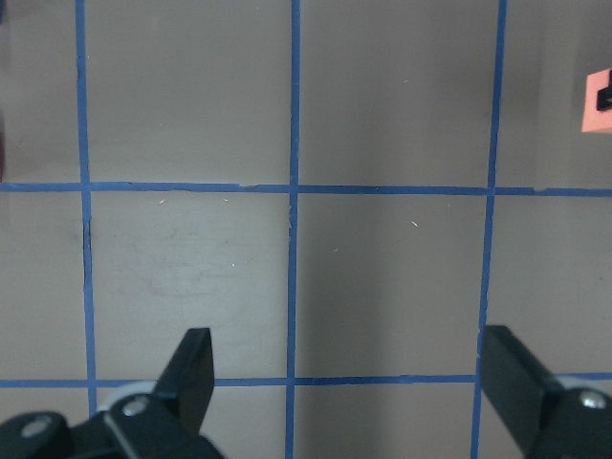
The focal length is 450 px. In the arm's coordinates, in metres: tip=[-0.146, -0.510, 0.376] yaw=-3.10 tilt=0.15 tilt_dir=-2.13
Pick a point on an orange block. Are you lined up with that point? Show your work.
Orange block: pixel (598, 99)
Going straight down, the gripper lands at: (304, 234)
Gap right in the picture ≈ 0.273 m
Gap up in the picture ≈ 0.134 m
Picture right, in the arm's axes = (cos(yaw), sin(yaw)) = (cos(-3.10), sin(-3.10)) = (-0.999, -0.042)
Picture up, in the arm's axes = (-sin(yaw), cos(yaw)) = (0.042, -0.999)
Move = gap right × picture right + gap up × picture up = 0.273 × (-0.999, -0.042) + 0.134 × (0.042, -0.999) = (-0.267, -0.145) m
Goal = tip + move = (-0.146, -0.510) + (-0.267, -0.145) = (-0.413, -0.655) m
Distance to move = √((-0.267)² + (-0.145)²) = 0.304 m
Lined up (within 0.02 m)? 0.304 ≥ 0.02, so no
